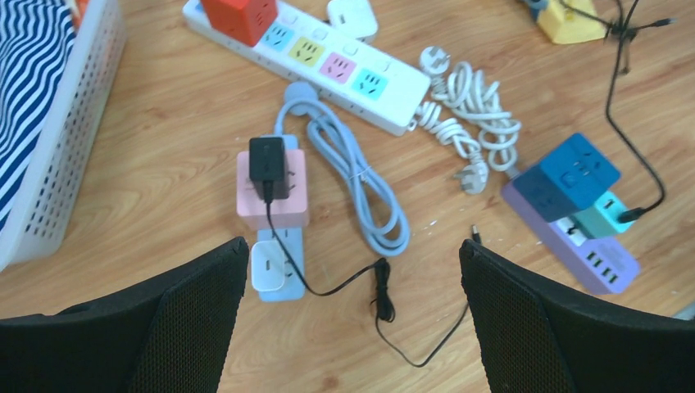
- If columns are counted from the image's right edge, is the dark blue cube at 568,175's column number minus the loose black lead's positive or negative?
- negative
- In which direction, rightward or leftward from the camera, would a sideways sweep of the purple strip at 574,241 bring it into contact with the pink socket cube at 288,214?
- leftward
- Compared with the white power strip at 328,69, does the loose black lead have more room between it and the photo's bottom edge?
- no
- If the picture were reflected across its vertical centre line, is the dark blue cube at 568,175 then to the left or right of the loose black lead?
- left
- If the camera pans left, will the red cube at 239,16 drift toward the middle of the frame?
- yes
